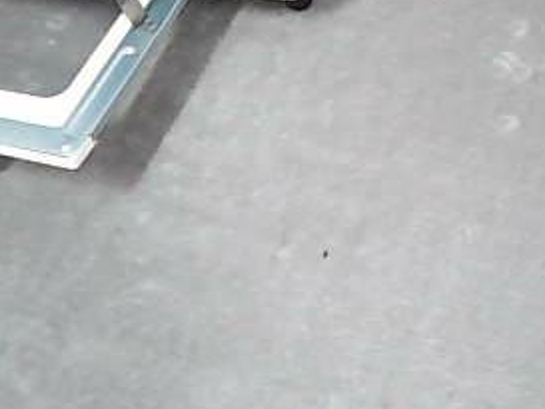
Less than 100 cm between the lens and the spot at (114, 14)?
yes
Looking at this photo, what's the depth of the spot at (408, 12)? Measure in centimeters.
about 55.9 cm
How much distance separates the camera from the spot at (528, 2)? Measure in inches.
about 21.4 in
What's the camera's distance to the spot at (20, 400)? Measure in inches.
about 17.7 in
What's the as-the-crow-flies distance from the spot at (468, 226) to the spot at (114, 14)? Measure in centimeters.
about 28.9 cm
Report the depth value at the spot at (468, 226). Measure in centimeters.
about 45.6 cm
